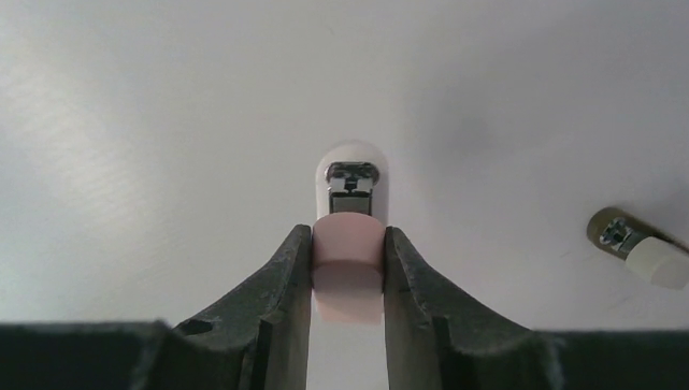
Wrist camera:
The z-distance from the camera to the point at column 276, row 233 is 10.5 in.
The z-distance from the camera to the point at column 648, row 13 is 9.3 in.
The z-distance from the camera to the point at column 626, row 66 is 9.7 in.
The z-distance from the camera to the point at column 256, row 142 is 9.6 in.
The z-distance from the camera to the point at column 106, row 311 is 10.9 in.
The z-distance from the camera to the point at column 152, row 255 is 10.4 in.
